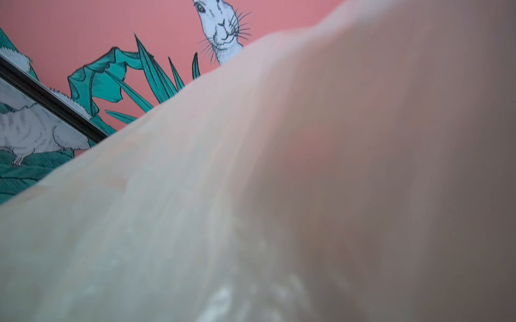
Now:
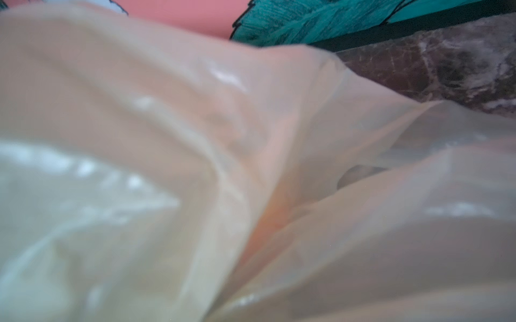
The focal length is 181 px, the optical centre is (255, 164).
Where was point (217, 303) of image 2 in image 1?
moved
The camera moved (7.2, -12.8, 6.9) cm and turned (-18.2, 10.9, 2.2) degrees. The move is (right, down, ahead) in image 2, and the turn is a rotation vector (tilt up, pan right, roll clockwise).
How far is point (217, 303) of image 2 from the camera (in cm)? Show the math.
Same point in image 1: it moved, so can't triangulate
Depth ≈ 6.5 cm
